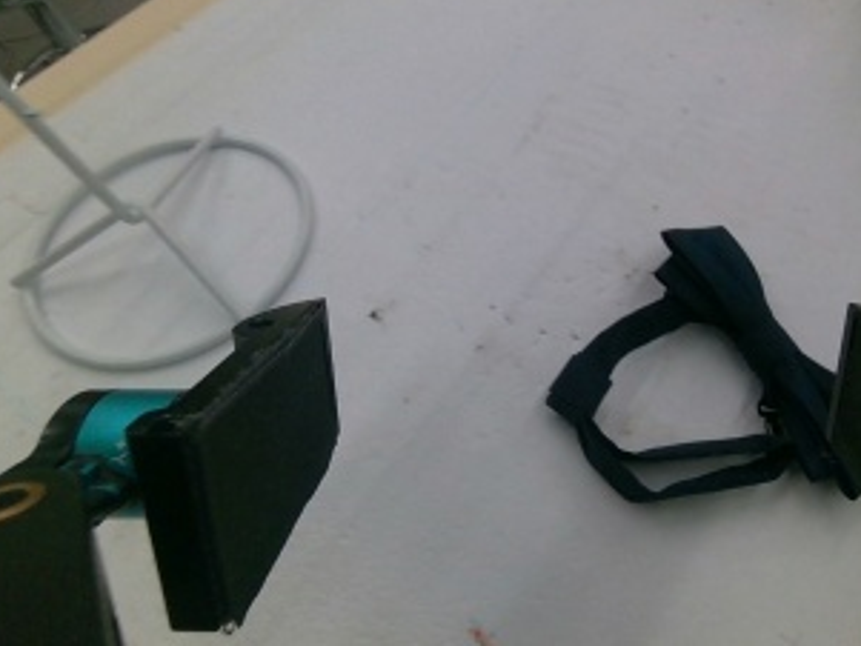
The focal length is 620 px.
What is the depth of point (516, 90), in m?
0.346
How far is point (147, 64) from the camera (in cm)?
37.1
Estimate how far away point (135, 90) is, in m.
0.360
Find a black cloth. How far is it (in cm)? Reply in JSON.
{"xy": [707, 272], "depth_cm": 25.2}
